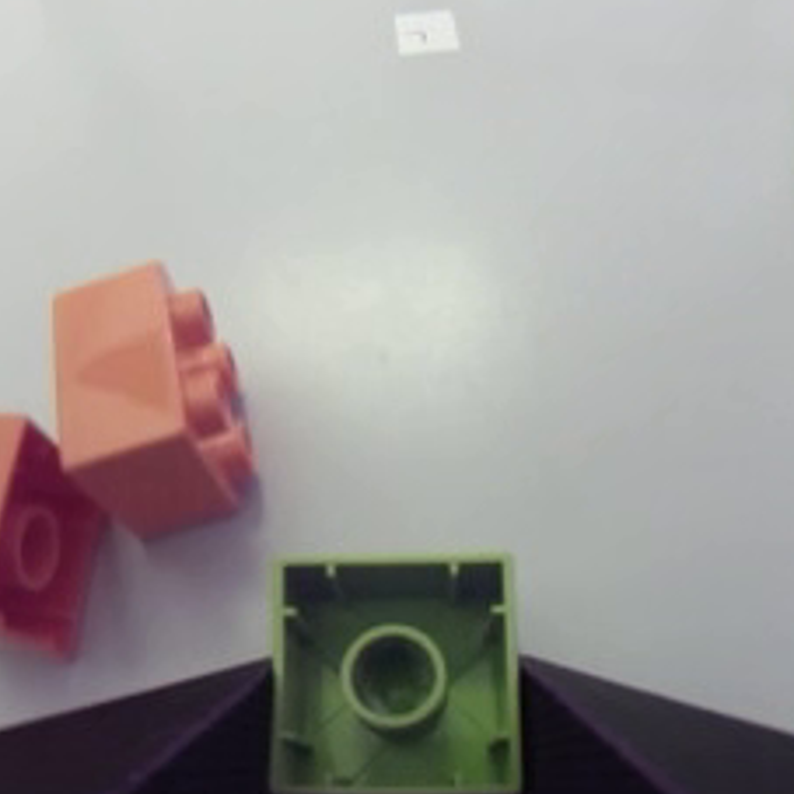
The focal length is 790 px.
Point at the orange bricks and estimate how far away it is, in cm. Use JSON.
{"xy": [148, 397], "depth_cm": 10.6}
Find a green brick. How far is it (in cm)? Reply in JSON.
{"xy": [397, 666], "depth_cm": 10.4}
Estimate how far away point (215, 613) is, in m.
0.125
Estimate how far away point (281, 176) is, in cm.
16.2
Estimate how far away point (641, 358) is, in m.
0.137
